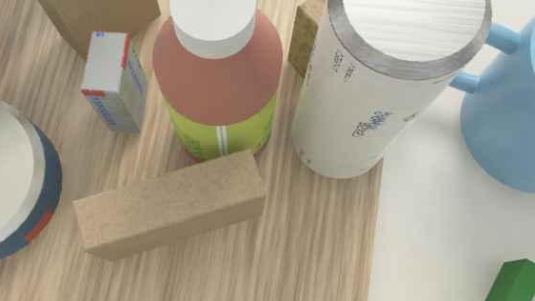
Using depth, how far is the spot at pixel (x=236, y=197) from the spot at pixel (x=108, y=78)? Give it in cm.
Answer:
8.3cm
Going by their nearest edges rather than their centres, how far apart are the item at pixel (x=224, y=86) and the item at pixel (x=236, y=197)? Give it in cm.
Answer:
0.6cm
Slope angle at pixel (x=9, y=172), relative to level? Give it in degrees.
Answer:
0°
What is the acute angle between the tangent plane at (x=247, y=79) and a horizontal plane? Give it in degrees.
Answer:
59°
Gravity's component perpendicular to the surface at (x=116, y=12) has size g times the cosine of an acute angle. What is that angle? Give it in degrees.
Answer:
90°
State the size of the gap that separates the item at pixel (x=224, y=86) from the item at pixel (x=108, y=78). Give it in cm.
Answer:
2.0cm
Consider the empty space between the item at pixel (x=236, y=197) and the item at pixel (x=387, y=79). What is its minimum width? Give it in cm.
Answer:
2.9cm
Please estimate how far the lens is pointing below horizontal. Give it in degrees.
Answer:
72°
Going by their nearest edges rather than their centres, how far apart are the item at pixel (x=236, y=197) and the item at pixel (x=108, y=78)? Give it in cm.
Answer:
4.3cm
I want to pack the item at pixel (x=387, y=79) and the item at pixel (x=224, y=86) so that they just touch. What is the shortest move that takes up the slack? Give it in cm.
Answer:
1.1cm
